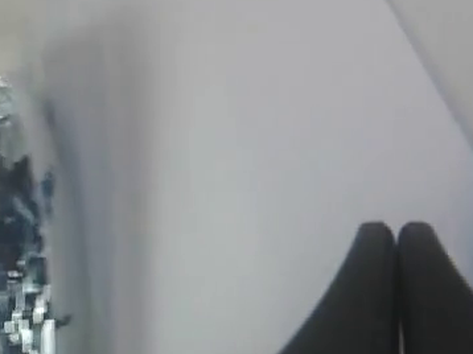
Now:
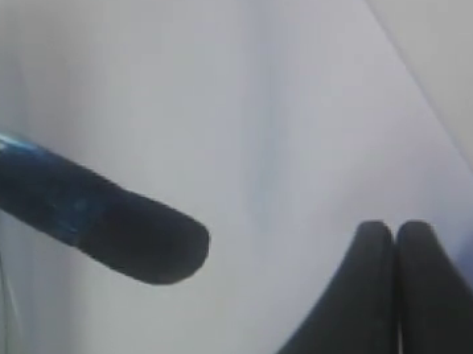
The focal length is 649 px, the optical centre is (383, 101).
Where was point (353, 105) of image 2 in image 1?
[384, 97]
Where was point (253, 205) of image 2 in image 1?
[301, 195]
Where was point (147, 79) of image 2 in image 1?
[210, 85]
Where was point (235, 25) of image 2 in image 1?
[283, 31]
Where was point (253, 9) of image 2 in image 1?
[297, 15]
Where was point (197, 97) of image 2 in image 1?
[252, 98]
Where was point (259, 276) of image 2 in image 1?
[308, 260]
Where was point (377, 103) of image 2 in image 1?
[404, 95]
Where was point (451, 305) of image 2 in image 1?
on the gripper
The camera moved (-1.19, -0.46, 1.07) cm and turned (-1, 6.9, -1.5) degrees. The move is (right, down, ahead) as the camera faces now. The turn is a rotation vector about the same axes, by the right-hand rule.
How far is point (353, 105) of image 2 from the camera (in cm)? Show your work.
Match in image 1: (384, 97)
Lens distortion: small
Corrected for the turn = (384, 97) rotated by (1, -6.9, 1.5) degrees = (306, 85)
Shift in x = 306 − 353 = -47 px
Pixels from centre = 306 − 383 = -77 px
Depth = (focal length × move right − pixels from centre × move ahead) / shift = (649 × (-1.19) − (-77) × 1.07) / (-47) = (-772.31 − (-82.39)) / (-47) = -689.92 / (-47) = 14.7 cm
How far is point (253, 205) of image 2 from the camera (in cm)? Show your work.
Match in image 1: (301, 195)
Lens distortion: small
Corrected for the turn = (301, 195) rotated by (1, -6.9, 1.5) degrees = (218, 182)
Shift in x = 218 − 253 = -35 px
Pixels from centre = 218 − 383 = -165 px
Depth = (focal length × move right − pixels from centre × move ahead) / shift = (649 × (-1.19) − (-165) × 1.07) / (-35) = (-772.31 − (-176.55)) / (-35) = -595.76 / (-35) = 17.0 cm
